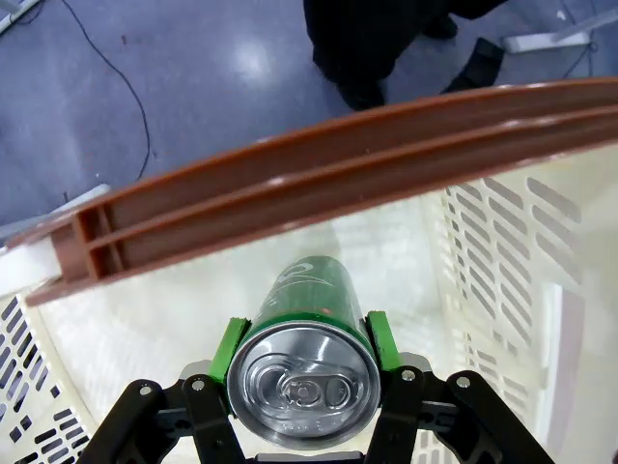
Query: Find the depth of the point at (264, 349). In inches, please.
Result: 4.3 inches
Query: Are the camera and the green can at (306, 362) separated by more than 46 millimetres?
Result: yes
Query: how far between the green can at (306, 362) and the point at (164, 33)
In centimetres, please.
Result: 103.1 centimetres
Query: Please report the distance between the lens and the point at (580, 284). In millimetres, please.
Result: 99 millimetres
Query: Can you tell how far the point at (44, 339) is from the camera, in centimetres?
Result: 25.3 centimetres
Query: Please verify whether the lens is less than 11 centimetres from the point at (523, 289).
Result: no
